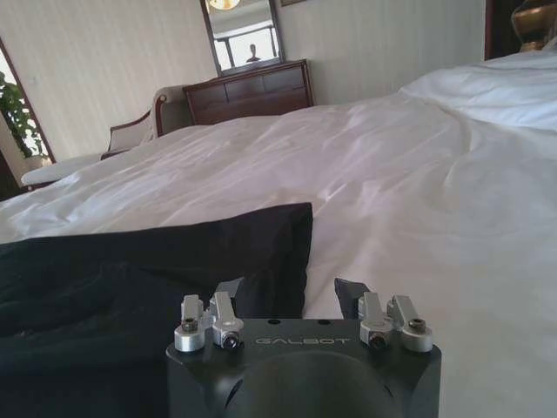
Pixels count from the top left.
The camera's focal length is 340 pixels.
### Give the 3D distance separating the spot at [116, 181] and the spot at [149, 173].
3.2 in.

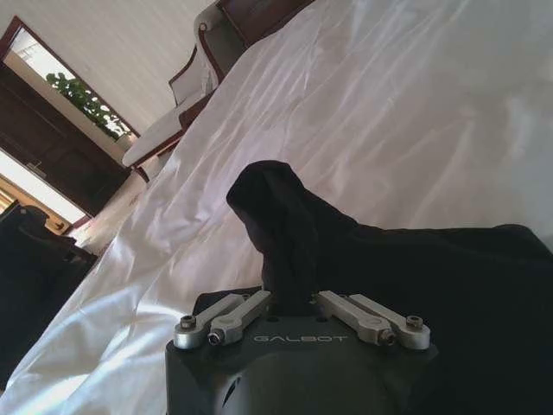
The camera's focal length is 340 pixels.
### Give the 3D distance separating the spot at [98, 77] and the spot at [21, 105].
44.9 in.

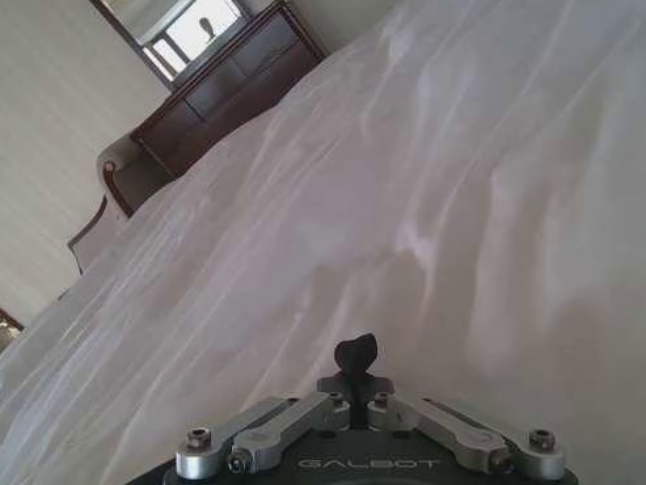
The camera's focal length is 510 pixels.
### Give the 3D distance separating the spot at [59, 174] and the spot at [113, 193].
40.7 in.

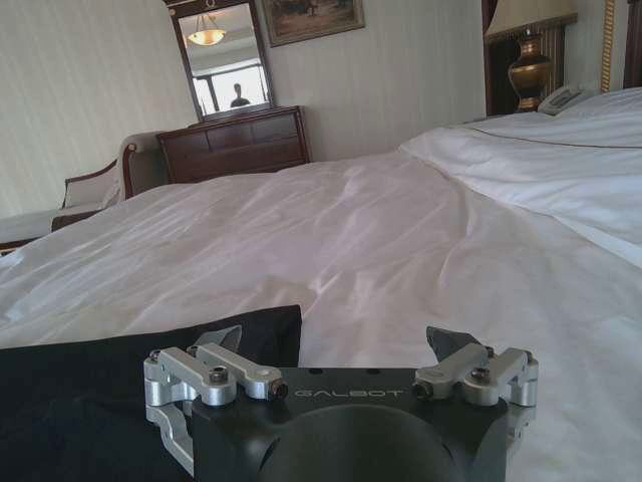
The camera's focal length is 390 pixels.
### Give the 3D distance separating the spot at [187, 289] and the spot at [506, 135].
33.3 in.

